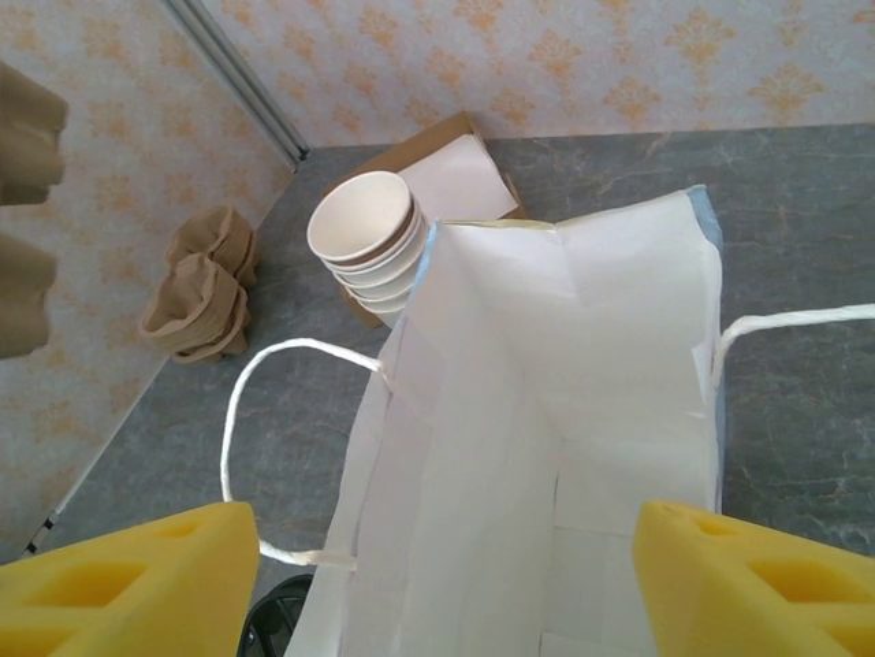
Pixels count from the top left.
From the camera's view, to reach the bag near (542, 397), which way must the white handle near (315, 557) travel horizontally? Format: JSON
=> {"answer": "right"}
Can you tell me whether the gripper should move up or down in the image to get closer to the white handle near (315, 557)? Format: JSON
=> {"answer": "down"}
i need to know: does the white handle near (315, 557) go farther from the camera or closer to the camera when it's moved to the bag near (542, 397)? Format: JSON
=> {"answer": "farther"}
Which direction on screen, down or up, brings the bag near (542, 397) to the white handle near (315, 557)? Format: JSON
=> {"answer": "down"}
